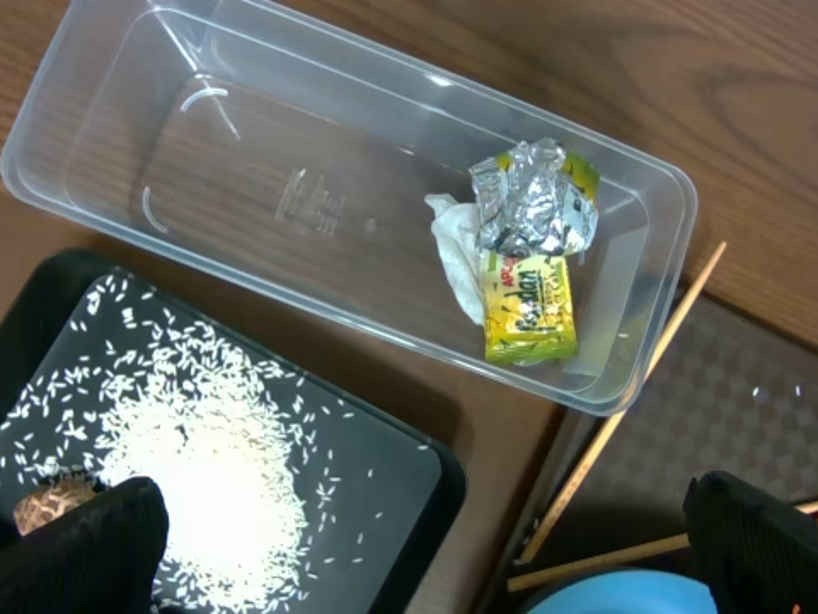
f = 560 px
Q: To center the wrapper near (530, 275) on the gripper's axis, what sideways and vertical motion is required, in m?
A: right 0.061 m, down 0.055 m
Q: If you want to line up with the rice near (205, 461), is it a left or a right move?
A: left
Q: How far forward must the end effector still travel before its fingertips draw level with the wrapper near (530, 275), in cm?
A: 23.3 cm
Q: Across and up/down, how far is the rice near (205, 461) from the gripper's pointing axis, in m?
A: left 0.135 m, down 0.159 m
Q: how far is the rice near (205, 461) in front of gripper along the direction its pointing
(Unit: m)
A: 0.190 m
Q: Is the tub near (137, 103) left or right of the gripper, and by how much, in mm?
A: left 170 mm
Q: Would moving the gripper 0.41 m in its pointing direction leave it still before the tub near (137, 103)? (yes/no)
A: no
